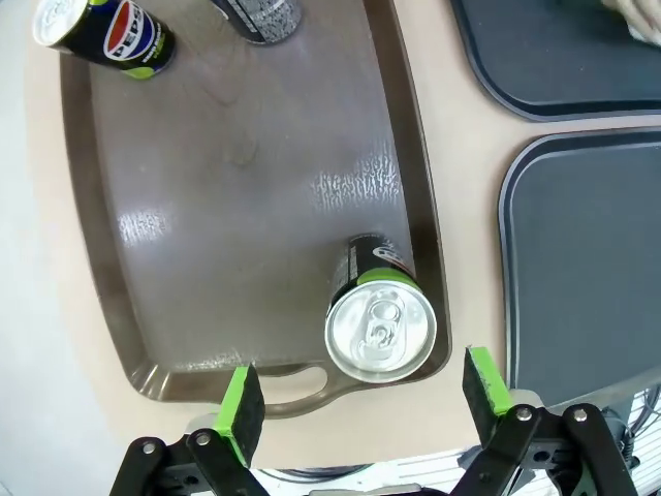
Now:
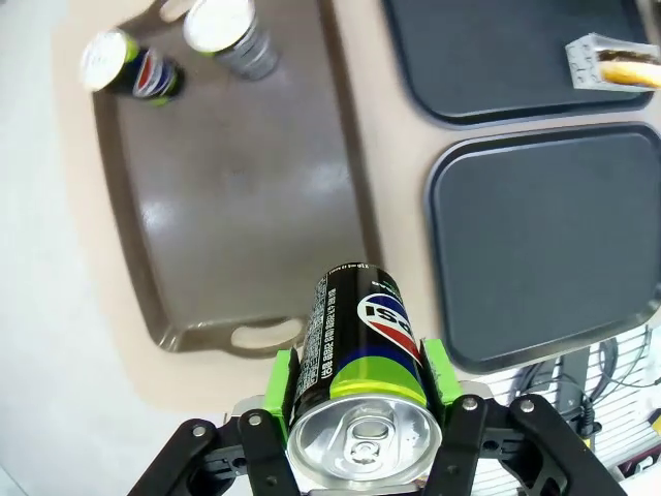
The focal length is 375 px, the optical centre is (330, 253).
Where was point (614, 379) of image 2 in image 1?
[655, 411]
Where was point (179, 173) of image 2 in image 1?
[166, 168]
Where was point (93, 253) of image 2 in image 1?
[62, 270]
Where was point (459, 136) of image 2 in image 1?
[541, 130]
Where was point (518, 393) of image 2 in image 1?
hidden
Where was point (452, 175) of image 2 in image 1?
[531, 176]
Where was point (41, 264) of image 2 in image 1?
[8, 279]
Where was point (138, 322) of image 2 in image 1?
[117, 358]
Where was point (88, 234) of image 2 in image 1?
[56, 245]
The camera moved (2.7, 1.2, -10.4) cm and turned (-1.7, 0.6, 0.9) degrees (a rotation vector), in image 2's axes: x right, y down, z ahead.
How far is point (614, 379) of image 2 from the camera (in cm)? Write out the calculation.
In image 1: (655, 411)
Lens distortion: too large to triangulate
Depth by eye ~ 56.4 cm
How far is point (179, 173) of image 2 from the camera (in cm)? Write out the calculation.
In image 1: (166, 168)
Lens distortion: too large to triangulate
Depth by eye ~ 38.4 cm
